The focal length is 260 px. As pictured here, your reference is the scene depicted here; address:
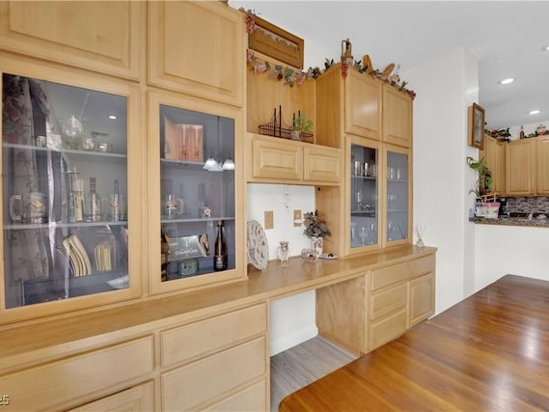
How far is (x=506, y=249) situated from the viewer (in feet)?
8.82

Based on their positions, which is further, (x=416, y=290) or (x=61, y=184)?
(x=416, y=290)

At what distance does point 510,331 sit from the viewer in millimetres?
1016

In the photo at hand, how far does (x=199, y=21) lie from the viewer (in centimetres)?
143

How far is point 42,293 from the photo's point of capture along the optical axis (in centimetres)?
108

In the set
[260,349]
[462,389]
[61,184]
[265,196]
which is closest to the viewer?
[462,389]

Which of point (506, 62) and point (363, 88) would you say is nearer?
point (363, 88)

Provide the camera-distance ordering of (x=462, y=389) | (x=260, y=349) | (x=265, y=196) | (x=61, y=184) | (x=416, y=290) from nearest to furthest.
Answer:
(x=462, y=389) < (x=61, y=184) < (x=260, y=349) < (x=265, y=196) < (x=416, y=290)

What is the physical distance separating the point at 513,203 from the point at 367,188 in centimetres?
469

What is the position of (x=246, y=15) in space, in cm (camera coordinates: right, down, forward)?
(-18, -118, 161)

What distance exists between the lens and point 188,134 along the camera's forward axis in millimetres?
1496

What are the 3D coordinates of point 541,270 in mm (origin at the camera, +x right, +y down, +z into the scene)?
(2451, 595, 2496)

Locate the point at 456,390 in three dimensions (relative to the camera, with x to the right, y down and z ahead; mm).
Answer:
(475, 482, 699)

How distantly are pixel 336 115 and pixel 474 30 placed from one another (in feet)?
4.88

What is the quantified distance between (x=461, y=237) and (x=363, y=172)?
1202 mm

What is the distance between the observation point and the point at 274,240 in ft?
7.37

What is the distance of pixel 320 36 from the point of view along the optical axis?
2.41 metres

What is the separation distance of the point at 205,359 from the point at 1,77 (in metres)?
1.47

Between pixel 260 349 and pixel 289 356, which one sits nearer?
pixel 260 349

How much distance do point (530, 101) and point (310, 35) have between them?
384cm

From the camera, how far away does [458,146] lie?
2692 millimetres

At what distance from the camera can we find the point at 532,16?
87.9 inches

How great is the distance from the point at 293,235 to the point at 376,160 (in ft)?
3.59
